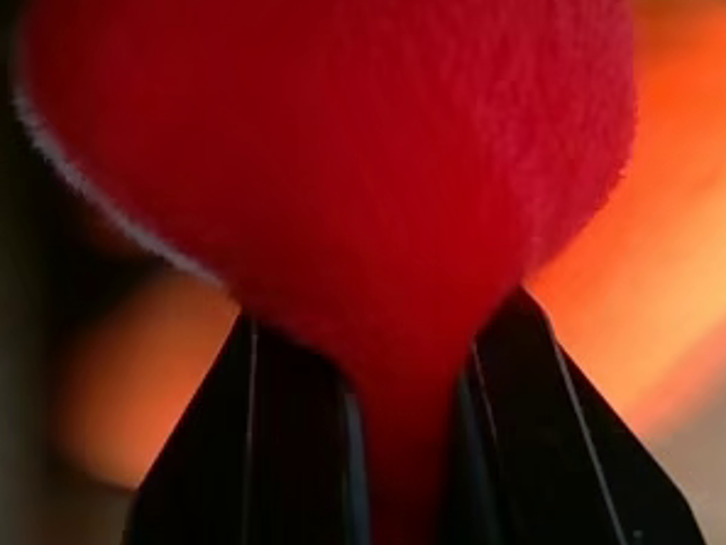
the surface at (301, 424) depth ... 6.7 centimetres
range the surface at (634, 538) to the surface at (514, 433) ... 1.0 centimetres
lens-to-red toy at (333, 76) distance ... 6.9 centimetres
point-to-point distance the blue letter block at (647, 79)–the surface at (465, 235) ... No blue letter block visible
